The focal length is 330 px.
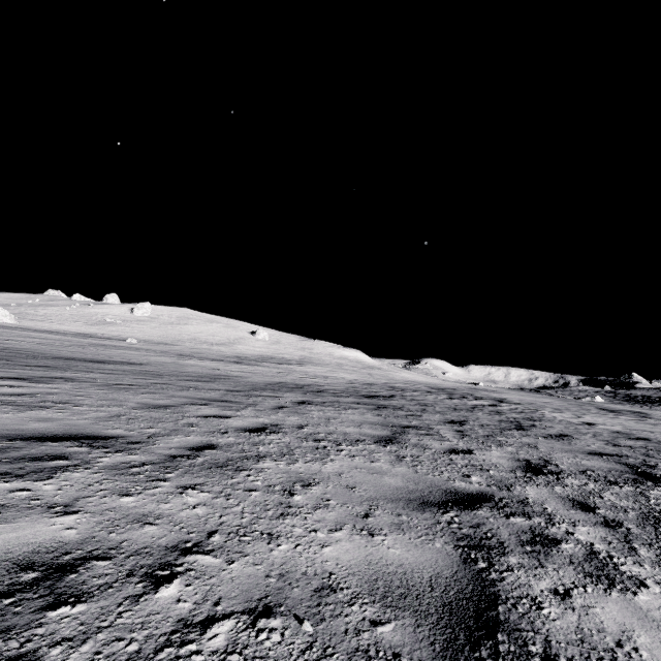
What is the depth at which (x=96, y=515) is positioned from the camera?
2039mm

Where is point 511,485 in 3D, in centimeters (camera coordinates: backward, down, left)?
(-385, 181, -211)

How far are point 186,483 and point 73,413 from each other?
10.3ft

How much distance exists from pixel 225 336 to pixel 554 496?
67.4m

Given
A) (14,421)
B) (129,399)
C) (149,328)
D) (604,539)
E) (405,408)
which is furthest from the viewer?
(149,328)

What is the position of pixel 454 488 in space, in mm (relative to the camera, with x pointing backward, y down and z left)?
(-3510, 1673, -1322)

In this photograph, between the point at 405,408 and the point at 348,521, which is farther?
the point at 405,408

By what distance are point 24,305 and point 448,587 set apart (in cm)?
8875

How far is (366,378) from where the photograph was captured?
3425 centimetres

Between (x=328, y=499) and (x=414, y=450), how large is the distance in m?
2.63

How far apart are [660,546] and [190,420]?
5458mm

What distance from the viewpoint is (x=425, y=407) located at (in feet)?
40.1

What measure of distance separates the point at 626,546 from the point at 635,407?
8011cm

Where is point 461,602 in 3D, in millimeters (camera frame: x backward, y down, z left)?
(-1680, 1383, -664)

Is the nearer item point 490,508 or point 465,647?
point 465,647

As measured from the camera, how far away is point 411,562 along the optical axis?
1990 mm

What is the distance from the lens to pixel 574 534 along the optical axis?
8.85 feet

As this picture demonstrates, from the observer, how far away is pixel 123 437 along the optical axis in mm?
3807

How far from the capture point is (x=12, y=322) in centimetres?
4144

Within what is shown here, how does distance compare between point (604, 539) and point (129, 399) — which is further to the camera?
point (129, 399)

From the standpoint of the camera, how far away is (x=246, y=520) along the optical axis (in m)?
2.24

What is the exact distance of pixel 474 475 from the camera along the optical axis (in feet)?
13.4

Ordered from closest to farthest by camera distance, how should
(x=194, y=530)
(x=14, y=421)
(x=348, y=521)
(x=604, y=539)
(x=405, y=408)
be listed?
(x=194, y=530), (x=348, y=521), (x=604, y=539), (x=14, y=421), (x=405, y=408)
